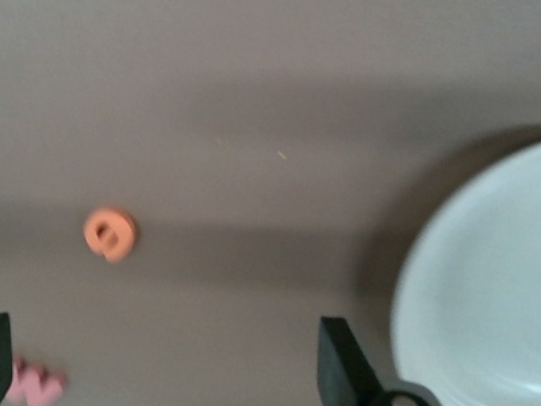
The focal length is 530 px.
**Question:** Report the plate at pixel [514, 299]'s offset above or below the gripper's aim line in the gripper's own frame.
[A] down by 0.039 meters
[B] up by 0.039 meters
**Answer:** [A] down by 0.039 meters

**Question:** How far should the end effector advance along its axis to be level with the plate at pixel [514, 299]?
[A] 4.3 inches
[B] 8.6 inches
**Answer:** [A] 4.3 inches

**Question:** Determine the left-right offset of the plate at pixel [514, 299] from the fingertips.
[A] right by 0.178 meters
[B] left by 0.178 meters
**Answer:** [A] right by 0.178 meters

